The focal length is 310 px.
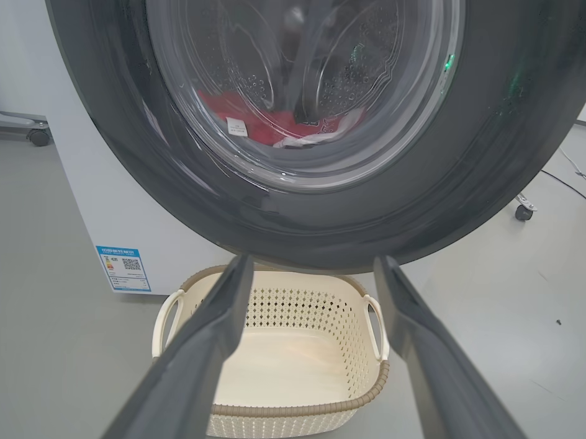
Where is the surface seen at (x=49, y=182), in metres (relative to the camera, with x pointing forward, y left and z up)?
(0.737, 0.562, 0.086)

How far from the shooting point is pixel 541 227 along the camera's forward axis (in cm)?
87.5

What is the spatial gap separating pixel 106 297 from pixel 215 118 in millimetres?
373

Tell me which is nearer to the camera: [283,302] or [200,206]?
[200,206]

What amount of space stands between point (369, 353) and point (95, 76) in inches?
17.30

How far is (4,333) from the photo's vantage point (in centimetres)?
45.9

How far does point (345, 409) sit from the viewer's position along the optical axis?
31.8 centimetres

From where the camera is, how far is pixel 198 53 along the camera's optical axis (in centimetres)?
32.1

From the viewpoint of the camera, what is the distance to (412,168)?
32.7 centimetres

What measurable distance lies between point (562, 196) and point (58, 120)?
1.472m

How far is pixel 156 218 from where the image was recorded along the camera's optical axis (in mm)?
412

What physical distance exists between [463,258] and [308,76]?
23.80 inches

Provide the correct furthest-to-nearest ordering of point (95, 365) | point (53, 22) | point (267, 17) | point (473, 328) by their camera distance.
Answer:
point (473, 328) > point (95, 365) > point (267, 17) > point (53, 22)

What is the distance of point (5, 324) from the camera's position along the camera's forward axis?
46.9 cm

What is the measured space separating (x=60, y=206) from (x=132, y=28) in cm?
55.2

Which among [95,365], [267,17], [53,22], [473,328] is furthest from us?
[473,328]

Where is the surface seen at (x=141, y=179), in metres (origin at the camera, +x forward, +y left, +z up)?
(0.334, 0.159, 0.042)

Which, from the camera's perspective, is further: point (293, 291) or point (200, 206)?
point (293, 291)

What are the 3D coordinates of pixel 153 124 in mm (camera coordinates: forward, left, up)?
(319, 141, 97)

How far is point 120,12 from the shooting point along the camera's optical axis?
10.42 inches

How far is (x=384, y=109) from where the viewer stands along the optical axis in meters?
0.361

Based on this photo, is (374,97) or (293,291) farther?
(293,291)

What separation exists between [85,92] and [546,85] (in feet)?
1.304
